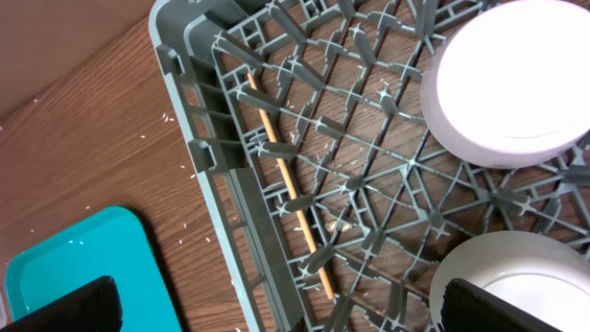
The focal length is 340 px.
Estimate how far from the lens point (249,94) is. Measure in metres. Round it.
Roughly 0.32 metres.
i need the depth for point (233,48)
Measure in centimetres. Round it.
Approximately 33 centimetres.
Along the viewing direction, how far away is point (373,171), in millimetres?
It's about 334 millimetres away.
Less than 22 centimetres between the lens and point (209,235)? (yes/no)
No
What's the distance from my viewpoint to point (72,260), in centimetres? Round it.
Estimated at 47 centimetres.
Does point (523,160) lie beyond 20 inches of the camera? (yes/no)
No
